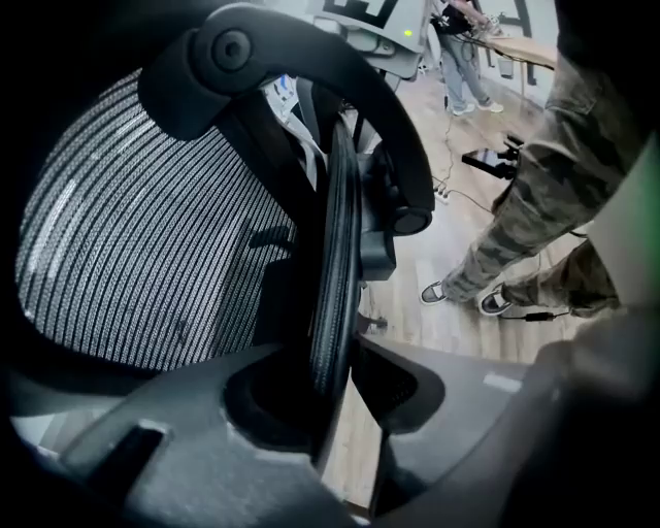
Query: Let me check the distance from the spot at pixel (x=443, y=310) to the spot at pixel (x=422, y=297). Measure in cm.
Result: Somewhere around 13.7cm.
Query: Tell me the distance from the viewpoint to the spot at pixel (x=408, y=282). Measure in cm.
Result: 85.1cm or so.
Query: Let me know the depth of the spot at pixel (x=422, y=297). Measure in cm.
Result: It's 77.9cm away.
